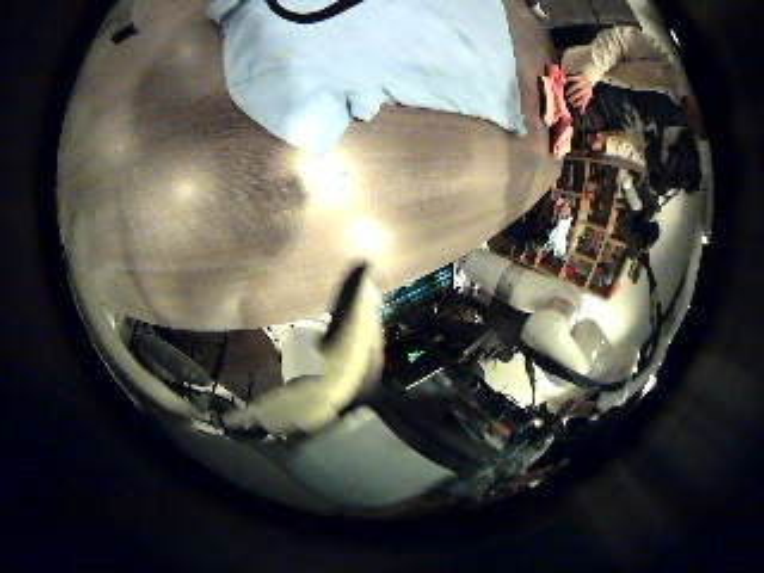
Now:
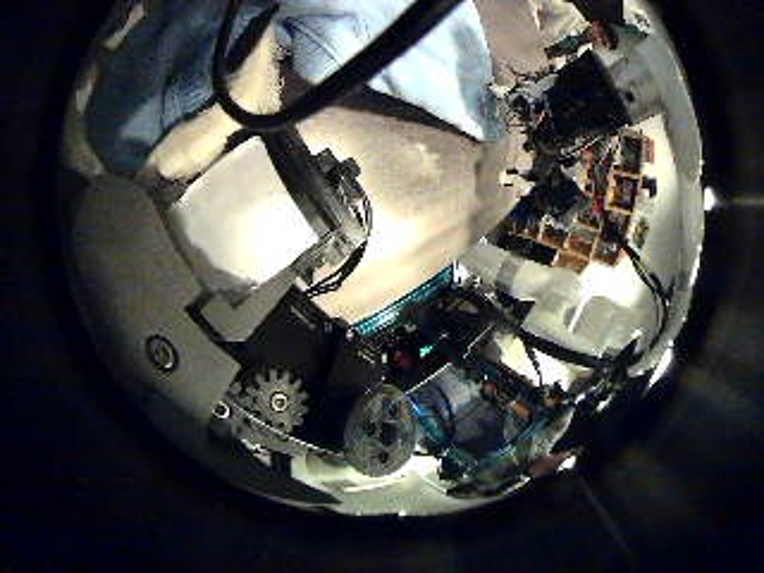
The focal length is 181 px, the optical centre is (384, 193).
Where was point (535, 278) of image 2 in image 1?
[536, 289]
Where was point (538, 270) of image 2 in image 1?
[539, 282]
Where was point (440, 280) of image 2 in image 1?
[439, 283]
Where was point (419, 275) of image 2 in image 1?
[425, 264]
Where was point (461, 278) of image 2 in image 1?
[461, 284]
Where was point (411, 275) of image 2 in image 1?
[418, 262]
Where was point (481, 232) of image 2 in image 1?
[486, 234]
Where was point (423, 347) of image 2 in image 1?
[413, 352]
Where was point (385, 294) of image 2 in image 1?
[390, 278]
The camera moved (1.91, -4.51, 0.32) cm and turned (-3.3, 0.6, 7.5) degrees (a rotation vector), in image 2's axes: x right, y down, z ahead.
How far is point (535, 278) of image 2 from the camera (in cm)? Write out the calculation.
Same point in image 1: (536, 289)
Lens distortion: too large to triangulate
Estimated depth ≈ 28.6 cm
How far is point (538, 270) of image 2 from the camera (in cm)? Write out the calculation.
Same point in image 1: (539, 282)
Lens distortion: too large to triangulate
Estimated depth ≈ 29.4 cm
